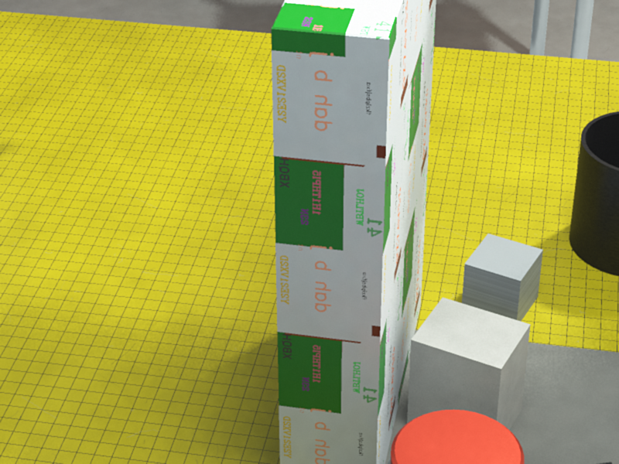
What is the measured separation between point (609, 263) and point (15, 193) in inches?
17.98

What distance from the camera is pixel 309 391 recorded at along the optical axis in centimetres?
81.6

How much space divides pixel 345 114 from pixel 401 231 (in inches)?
5.61

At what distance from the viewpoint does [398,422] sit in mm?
920

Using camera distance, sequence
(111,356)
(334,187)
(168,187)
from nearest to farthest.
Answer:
1. (334,187)
2. (111,356)
3. (168,187)

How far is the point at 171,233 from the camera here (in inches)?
43.18

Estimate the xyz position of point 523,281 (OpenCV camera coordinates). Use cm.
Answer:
(14.4, 3.3, 98.4)

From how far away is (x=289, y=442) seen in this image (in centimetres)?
84.1

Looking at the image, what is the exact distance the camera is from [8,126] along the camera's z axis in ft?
4.022

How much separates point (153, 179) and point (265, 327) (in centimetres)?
20.9

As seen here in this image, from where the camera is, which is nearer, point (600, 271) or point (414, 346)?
point (414, 346)

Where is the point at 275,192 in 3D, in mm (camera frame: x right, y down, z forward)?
(-17, -20, 744)

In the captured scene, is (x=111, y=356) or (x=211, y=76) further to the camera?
(x=211, y=76)

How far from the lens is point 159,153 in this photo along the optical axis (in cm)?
119.0

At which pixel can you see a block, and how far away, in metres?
(468, 363), 0.865 metres

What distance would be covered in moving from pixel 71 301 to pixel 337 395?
285 millimetres

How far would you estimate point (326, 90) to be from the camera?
0.705 m

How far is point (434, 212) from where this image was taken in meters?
1.118
